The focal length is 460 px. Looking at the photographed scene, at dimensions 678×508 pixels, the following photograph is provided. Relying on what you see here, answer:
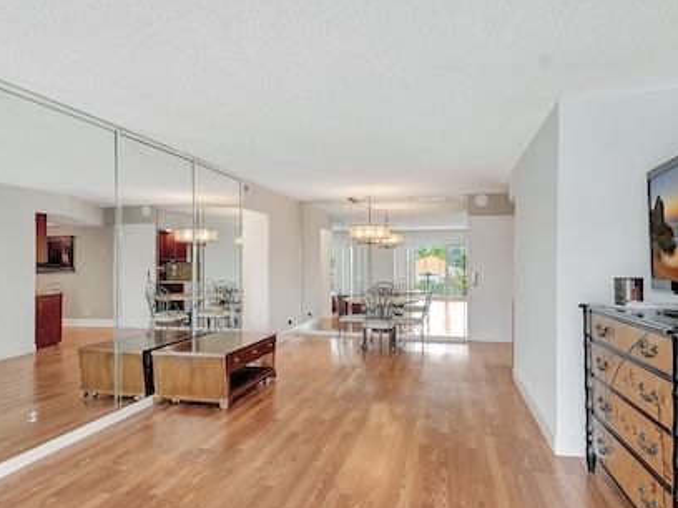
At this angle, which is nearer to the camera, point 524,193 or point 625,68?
point 625,68

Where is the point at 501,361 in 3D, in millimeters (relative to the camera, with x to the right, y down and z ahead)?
(2239, 1494, 6366)

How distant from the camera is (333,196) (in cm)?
838

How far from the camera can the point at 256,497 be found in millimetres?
2605

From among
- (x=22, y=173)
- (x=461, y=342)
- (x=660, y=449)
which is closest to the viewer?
(x=660, y=449)

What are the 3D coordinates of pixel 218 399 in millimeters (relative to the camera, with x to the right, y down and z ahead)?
(-1110, 1348, 4229)

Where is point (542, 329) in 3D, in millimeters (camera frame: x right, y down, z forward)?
(1665, 626, 3778)

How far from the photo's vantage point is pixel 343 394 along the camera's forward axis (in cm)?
474

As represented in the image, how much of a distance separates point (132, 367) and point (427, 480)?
9.27ft

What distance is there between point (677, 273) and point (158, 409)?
4.17m

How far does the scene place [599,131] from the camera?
323 cm

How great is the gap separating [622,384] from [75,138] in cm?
410

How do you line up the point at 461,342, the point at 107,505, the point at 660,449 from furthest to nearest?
the point at 461,342
the point at 107,505
the point at 660,449

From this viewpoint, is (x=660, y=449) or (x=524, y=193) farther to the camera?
(x=524, y=193)

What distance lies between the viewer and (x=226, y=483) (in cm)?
277

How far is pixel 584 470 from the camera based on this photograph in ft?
9.71

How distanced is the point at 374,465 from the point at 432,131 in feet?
9.40

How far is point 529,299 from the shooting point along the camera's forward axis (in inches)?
175

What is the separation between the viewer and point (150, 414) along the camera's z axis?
4.16 m

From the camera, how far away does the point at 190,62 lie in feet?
8.99

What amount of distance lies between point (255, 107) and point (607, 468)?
3.31 meters

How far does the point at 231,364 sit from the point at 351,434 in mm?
1399
